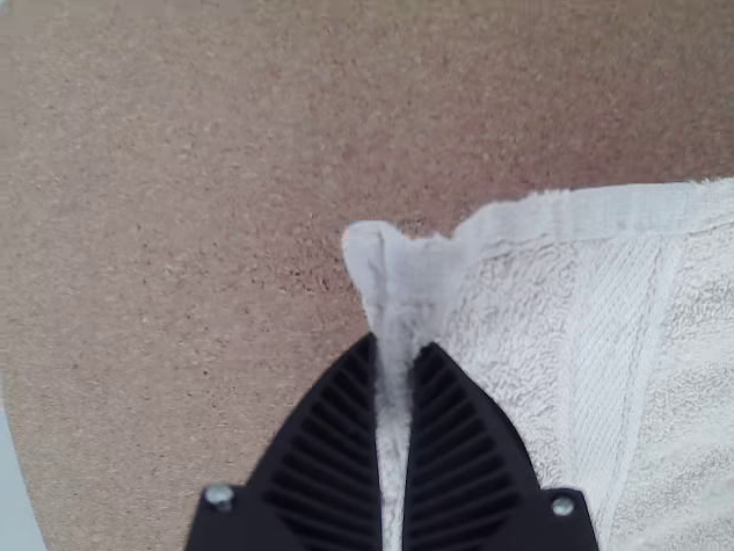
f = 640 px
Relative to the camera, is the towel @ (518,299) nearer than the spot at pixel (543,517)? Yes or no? No.
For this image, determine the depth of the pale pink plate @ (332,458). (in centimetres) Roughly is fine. The camera can't see the pale pink plate from here.
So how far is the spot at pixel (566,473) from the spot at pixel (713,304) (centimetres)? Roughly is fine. Approximately 6 cm.
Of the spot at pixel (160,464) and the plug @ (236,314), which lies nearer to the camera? I can't answer that: there isn't a plug in the photo.
